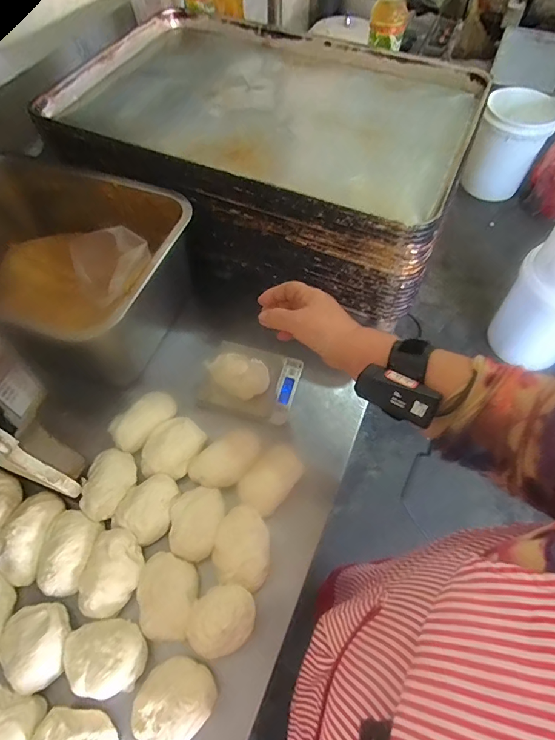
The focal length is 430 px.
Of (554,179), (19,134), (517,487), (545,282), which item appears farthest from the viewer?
(554,179)

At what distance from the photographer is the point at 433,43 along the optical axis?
7.125ft

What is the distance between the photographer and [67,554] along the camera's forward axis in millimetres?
449

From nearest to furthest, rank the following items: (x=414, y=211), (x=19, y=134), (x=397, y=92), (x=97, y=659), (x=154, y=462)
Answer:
(x=97, y=659), (x=154, y=462), (x=414, y=211), (x=397, y=92), (x=19, y=134)

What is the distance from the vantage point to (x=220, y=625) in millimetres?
403

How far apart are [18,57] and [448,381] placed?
103.2 cm

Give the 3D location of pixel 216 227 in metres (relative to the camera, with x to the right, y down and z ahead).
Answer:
(-0.090, -0.206, 0.628)

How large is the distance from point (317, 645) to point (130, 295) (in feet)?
1.350

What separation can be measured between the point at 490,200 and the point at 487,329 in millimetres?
791

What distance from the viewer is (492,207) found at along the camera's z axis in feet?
6.648

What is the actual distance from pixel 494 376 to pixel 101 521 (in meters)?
0.436

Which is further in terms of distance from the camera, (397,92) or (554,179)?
(554,179)

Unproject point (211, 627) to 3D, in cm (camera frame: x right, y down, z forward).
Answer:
(-6.4, 24.8, 40.3)

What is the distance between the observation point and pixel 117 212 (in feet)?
2.094

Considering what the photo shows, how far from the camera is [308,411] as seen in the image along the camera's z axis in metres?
0.581

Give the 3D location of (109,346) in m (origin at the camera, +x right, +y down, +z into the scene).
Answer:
(-0.204, -0.028, 0.518)

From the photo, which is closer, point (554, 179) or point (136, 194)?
point (136, 194)

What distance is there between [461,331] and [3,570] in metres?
1.631

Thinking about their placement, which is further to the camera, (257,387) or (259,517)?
(257,387)

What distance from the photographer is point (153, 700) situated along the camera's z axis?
38.2cm

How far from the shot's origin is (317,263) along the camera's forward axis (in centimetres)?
59.9

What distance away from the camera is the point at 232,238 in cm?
63.2

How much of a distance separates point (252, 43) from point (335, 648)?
0.930 metres
